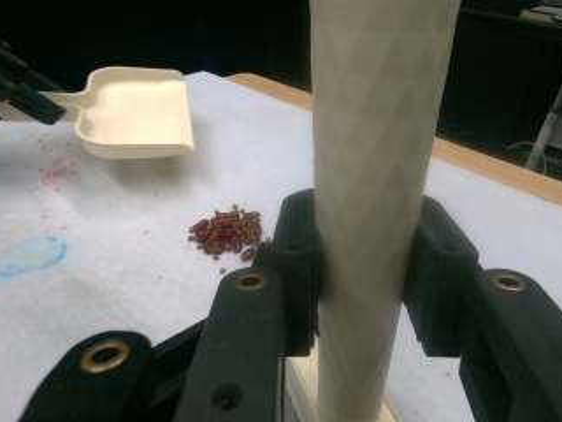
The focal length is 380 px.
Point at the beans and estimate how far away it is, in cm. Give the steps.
Position in the image: (225, 231)
Opposite edges: (191, 228), (261, 233)
Span in pixels = sqrt((261 - 191)^2 + (233 - 228)^2) = 70 px
True span: about 6.3 cm
Depth = focal length * true span / span in pixels = 380 * 6.3 / 70 = 34.2 cm
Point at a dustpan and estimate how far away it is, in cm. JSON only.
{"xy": [134, 109], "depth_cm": 43.4}
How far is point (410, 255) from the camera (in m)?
0.087
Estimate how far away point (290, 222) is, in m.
0.088
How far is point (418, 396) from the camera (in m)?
0.240
